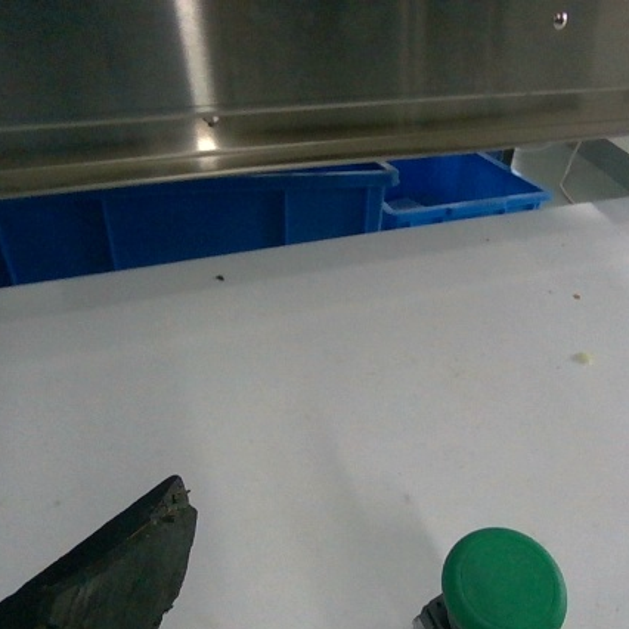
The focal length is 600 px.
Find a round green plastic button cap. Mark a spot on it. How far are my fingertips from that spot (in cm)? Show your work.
Where the fingertips would meet: pixel (437, 502), depth ~ 10.1 cm
Round green plastic button cap: pixel (502, 583), depth ~ 17.9 cm
Ahead = object depth - fingertip depth = 17.9 - 10.1 = 7.8 cm
Right of the fingertips ~ 2.7 cm
Down from the fingertips ~ 4.3 cm
Total distance = sqrt(ahead**2 + right**2 + down**2) = sqrt(7.8**2 + 2.7**2 + 4.3**2) = 9.3 cm
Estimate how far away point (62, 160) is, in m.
0.283
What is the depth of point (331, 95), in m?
0.311
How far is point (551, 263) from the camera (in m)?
0.450
